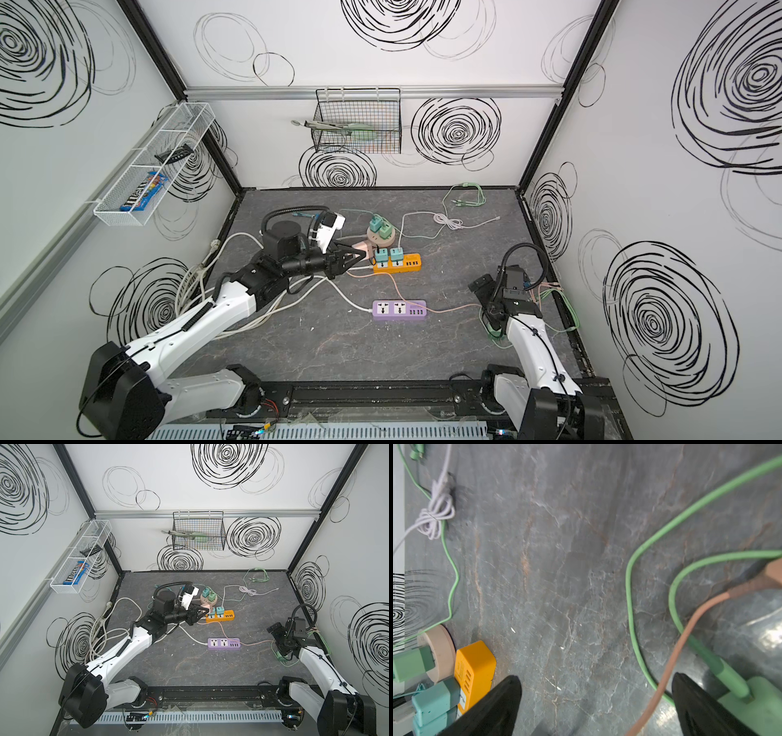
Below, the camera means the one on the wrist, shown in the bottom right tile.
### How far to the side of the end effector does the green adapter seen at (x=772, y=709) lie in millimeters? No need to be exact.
right by 84

